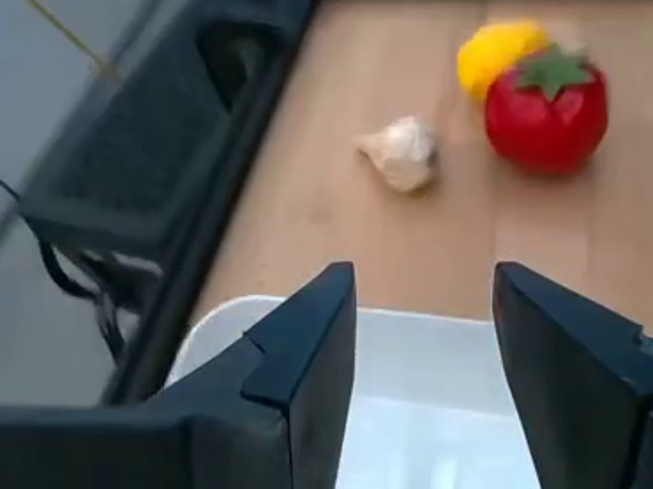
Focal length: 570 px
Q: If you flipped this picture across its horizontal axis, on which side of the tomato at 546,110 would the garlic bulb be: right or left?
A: Left.
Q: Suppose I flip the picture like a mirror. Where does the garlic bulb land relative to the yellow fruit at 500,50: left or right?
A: Right.
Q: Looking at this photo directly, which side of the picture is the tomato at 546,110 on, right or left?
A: Right.
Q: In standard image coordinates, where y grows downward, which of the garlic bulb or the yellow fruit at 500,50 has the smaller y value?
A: The yellow fruit.
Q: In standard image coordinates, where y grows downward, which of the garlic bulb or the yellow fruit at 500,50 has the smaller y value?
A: The yellow fruit.
